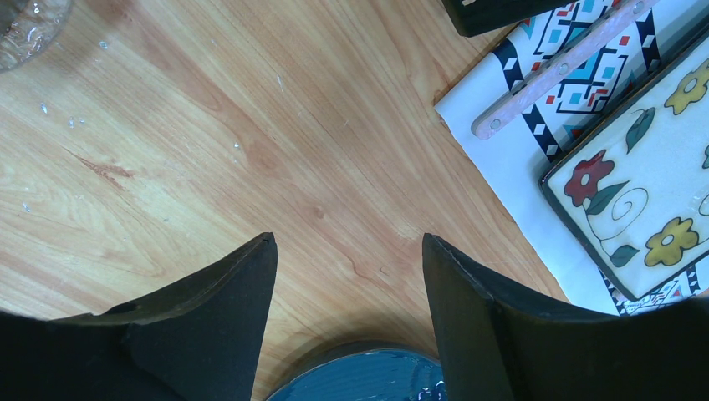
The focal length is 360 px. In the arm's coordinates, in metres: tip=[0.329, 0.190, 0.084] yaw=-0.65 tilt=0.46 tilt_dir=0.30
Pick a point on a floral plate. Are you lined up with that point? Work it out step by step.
Floral plate: pixel (626, 188)
Going straight down, the gripper lands at: (309, 174)
Offset right in the picture ≈ 0.227 m
Offset up in the picture ≈ -0.035 m
Picture right, in the arm's axes = (cos(yaw), sin(yaw)) = (cos(-0.65), sin(-0.65)) = (0.796, -0.605)
Picture up, in the arm's axes = (-sin(yaw), cos(yaw)) = (0.605, 0.796)
Move = offset right * picture right + offset up * picture up = 0.227 * (0.796, -0.605) + (-0.035) * (0.605, 0.796) = (0.160, -0.165) m
New position = tip + move = (0.329, 0.190) + (0.160, -0.165) = (0.489, 0.025) m
Length of the move = sqrt(0.160^2 + (-0.165)^2) = 0.230 m
Lined up (within 0.02 m)? 0.230 >= 0.02, so no
